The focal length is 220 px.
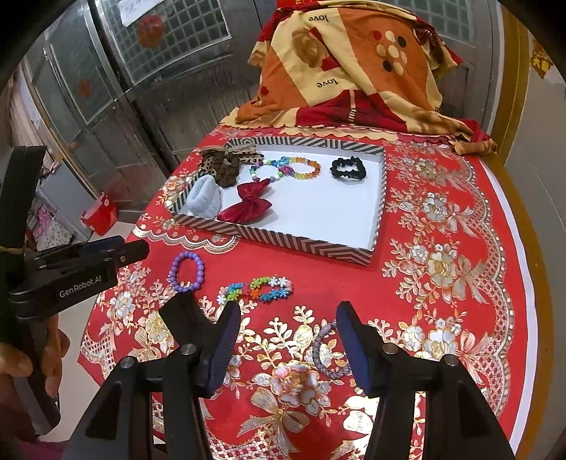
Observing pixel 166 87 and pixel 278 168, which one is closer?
pixel 278 168

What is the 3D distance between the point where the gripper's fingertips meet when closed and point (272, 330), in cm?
12.2

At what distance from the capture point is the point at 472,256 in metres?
0.228

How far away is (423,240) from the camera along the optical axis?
260 millimetres

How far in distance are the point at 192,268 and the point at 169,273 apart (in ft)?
0.147

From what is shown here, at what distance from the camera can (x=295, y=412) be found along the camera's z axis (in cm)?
18.3

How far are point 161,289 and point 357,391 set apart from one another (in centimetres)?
30.1

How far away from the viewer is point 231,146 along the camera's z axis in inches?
17.38

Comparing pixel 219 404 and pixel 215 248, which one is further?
pixel 215 248

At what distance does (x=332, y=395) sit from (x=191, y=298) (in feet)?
0.686

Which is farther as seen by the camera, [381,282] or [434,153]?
[434,153]

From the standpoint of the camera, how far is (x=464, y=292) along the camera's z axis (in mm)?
208

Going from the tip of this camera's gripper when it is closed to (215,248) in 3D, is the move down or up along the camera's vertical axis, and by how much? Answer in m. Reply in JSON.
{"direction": "up", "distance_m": 0.040}

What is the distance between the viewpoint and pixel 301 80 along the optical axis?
18.28 inches

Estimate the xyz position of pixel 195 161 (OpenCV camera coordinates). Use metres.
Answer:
(-0.224, -0.222, 0.478)

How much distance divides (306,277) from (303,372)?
11.3 cm

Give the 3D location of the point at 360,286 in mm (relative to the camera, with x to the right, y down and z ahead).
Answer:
(90, 42, 247)

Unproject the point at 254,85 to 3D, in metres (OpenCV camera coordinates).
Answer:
(-0.118, -0.643, 0.660)

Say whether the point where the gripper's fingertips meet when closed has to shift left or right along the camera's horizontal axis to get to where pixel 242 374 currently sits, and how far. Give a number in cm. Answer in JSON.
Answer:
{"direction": "left", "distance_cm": 4.9}

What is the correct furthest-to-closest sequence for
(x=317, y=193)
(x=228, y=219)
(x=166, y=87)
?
(x=166, y=87), (x=317, y=193), (x=228, y=219)

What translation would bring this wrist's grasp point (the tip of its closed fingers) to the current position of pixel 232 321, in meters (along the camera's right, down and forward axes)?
(-0.028, -0.001, -0.026)

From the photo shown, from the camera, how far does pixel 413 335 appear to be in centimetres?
20.0

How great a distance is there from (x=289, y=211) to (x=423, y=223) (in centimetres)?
20.6

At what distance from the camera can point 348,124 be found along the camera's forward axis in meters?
0.449

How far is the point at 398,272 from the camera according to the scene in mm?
245

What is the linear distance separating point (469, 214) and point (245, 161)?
0.432 metres

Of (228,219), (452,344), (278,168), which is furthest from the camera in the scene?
(278,168)
